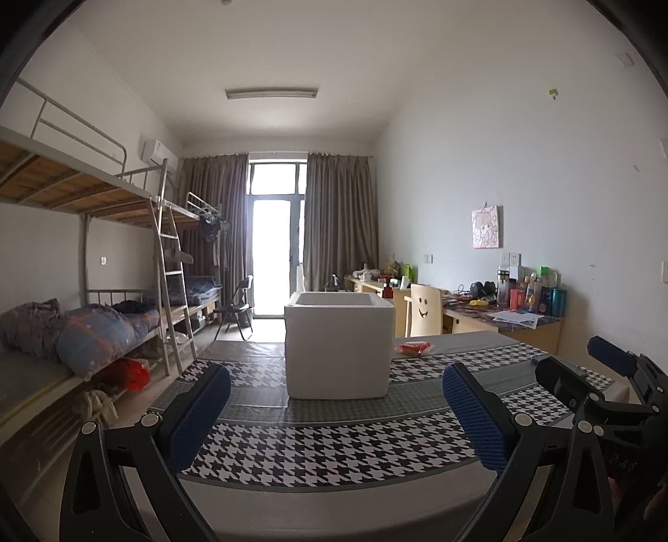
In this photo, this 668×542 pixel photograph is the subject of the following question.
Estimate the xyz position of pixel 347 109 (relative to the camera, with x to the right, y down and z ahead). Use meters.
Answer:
(0.161, -2.572, 2.966)

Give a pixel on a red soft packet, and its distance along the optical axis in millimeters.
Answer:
(414, 348), 610 millimeters

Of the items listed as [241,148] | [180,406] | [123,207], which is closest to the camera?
[180,406]

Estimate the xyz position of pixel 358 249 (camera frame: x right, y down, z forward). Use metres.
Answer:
(0.375, -0.682, 4.129)

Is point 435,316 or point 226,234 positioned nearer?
point 435,316

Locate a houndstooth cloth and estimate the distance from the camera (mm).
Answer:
(326, 450), 277 mm

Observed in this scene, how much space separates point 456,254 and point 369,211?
231.9cm

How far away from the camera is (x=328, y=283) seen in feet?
12.842

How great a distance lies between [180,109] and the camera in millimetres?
2428

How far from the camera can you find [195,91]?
2144 millimetres

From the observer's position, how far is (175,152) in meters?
3.255

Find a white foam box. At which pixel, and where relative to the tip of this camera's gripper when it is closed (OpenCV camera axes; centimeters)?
(339, 346), offset (0.6, 5.2, 26.5)

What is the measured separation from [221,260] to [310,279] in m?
1.428

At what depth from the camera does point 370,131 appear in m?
3.591

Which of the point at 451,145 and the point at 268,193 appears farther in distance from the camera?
the point at 268,193

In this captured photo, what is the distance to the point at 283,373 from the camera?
513 mm

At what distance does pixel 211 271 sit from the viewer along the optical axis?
3726 mm

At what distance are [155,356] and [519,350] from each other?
265.6cm

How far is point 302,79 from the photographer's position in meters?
2.262

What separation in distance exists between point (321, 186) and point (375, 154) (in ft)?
3.782
